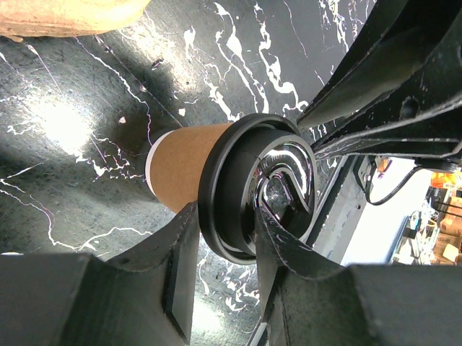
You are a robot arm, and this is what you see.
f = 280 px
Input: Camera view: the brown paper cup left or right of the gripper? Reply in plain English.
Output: Left for the brown paper cup.
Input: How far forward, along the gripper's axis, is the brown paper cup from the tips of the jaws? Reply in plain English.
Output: Still 3.7cm.
